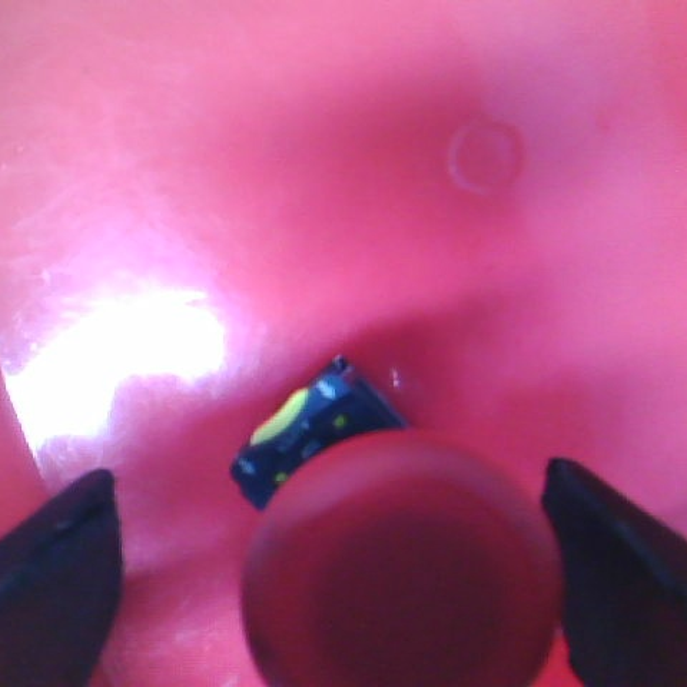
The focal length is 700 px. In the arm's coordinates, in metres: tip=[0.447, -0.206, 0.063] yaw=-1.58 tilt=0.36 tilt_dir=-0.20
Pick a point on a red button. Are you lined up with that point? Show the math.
Red button: at (395, 566)
Spot straight below the gripper: (345, 520)
Gap right in the picture ≈ 0.003 m
Gap up in the picture ≈ 0.004 m
Picture right, in the arm's axes = (cos(yaw), sin(yaw)) = (cos(-1.58), sin(-1.58)) = (-0.009, -1.000)
Picture up, in the arm's axes = (-sin(yaw), cos(yaw)) = (1.000, -0.009)
Move = gap right × picture right + gap up × picture up = 0.003 × (-0.009, -1.000) + 0.004 × (1.000, -0.009) = (0.004, -0.003) m
Goal = tip + move = (0.447, -0.206) + (0.004, -0.003) = (0.451, -0.209) m
Length of the move = √(0.004² + (-0.003)²) = 0.005 m
Lined up (within 0.02 m)? 0.005 < 0.02, so yes
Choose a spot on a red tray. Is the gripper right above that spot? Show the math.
Red tray: at (304, 186)
Spot straight below the gripper: (345, 520)
Gap right in the picture ≈ -0.005 m
Gap up in the picture ≈ 0.063 m
Picture right, in the arm's axes = (cos(yaw), sin(yaw)) = (cos(-1.58), sin(-1.58)) = (-0.009, -1.000)
Picture up, in the arm's axes = (-sin(yaw), cos(yaw)) = (1.000, -0.009)
Move = gap right × picture right + gap up × picture up = -0.005 × (-0.009, -1.000) + 0.063 × (1.000, -0.009) = (0.063, 0.004) m
Goal = tip + move = (0.447, -0.206) + (0.063, 0.004) = (0.510, -0.202) m
Length of the move = √(0.063² + 0.004²) = 0.063 m
Lined up (within 0.02 m)? 0.063 ≥ 0.02, so no
